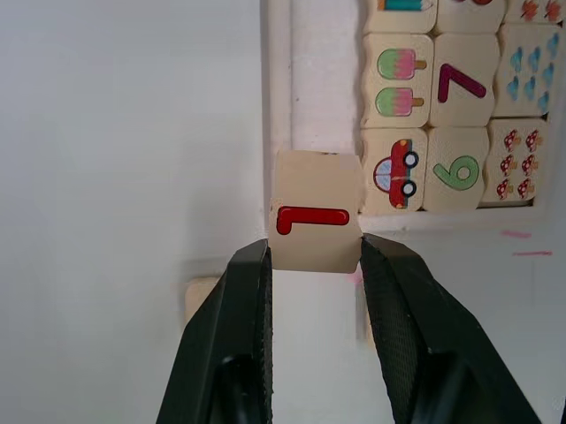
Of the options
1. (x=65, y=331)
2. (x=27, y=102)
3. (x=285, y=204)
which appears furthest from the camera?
(x=65, y=331)

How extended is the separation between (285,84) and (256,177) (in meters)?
0.038

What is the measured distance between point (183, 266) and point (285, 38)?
99mm

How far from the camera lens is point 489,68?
0.140m

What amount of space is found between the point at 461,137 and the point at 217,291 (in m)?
0.125

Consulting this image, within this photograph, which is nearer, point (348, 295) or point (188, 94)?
point (188, 94)

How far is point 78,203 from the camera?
0.133 metres

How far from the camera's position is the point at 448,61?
0.138 meters

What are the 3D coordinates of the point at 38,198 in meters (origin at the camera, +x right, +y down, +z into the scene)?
(-0.094, -0.005, 0.131)

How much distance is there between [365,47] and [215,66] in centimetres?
5.8

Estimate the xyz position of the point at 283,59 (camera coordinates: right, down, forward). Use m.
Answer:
(0.000, -0.057, 0.131)

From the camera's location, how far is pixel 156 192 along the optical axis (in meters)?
0.137

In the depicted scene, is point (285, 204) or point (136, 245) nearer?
point (285, 204)

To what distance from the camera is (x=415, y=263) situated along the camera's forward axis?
3.05 inches

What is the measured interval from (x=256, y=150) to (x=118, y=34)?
64 mm

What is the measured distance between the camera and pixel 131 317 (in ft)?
0.482

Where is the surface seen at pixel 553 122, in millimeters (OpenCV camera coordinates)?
(121, -40, 153)

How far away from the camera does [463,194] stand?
15.3cm

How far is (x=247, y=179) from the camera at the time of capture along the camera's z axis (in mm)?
140

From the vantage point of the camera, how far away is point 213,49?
0.128 metres

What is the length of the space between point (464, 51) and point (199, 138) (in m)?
0.111

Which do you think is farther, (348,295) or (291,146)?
(348,295)

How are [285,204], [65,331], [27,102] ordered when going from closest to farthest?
[285,204], [27,102], [65,331]
